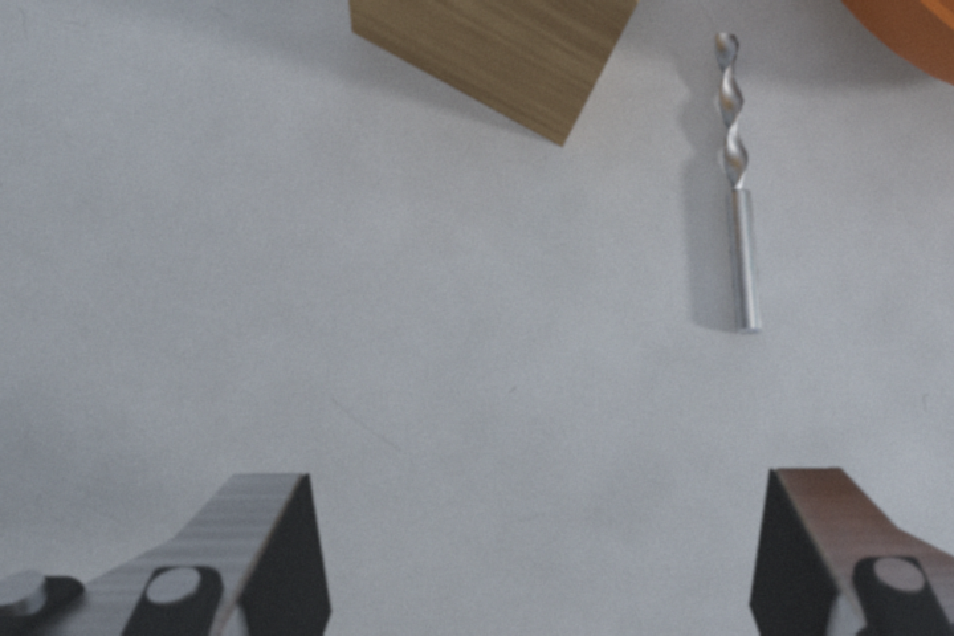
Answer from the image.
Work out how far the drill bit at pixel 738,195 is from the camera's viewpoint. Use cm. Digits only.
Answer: 15.2
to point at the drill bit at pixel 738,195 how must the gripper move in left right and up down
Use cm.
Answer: 4.4 to the right, then 3.1 up
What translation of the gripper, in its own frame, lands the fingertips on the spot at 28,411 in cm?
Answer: 8.8 to the left, then 0.5 up, then 2.9 forward
